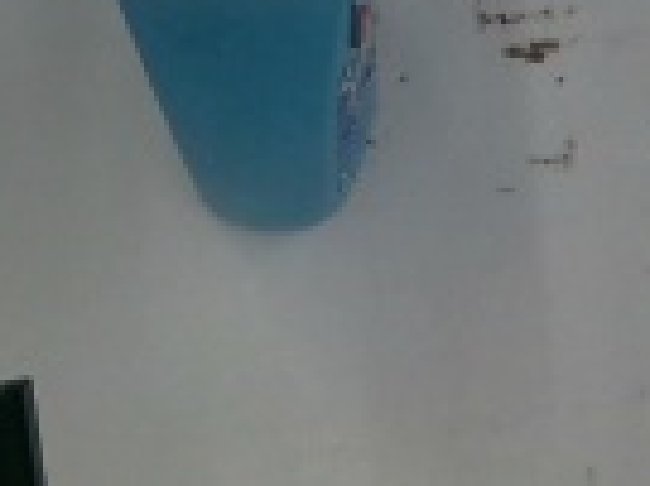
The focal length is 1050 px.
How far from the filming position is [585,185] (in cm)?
30.5

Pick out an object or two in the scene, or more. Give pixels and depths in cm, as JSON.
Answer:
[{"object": "bottle", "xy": [238, 2], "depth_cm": 16.4}]

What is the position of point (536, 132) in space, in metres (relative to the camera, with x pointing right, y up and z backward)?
(0.063, 0.032, -0.309)

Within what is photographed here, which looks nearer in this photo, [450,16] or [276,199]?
[276,199]

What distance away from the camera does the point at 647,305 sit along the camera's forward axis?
29.7 cm

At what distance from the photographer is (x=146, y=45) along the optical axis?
189 millimetres

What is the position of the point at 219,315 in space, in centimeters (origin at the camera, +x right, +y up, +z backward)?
(-2.9, -2.1, -29.7)

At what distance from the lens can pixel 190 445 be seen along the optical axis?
288mm

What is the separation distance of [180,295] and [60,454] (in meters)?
0.05

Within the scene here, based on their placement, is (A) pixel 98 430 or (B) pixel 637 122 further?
(B) pixel 637 122

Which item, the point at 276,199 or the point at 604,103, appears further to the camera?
the point at 604,103

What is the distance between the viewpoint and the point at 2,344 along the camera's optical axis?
0.29 metres

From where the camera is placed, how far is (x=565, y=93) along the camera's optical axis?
1.023ft

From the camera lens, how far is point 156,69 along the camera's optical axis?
0.20 metres

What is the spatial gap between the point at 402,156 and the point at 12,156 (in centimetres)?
11.0

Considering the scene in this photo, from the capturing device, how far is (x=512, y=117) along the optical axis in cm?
31.0

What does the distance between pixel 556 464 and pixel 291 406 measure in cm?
7.6
